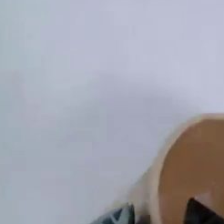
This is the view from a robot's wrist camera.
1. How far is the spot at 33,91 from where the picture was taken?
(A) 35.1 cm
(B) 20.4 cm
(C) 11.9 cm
B
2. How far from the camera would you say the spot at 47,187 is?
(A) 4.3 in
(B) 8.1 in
B
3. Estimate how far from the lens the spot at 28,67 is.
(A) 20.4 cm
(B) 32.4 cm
A
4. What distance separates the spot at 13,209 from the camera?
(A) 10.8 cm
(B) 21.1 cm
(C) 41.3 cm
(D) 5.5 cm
B
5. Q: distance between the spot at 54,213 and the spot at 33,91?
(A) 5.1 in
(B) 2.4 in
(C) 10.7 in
B
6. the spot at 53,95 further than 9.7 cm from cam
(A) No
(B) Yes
B
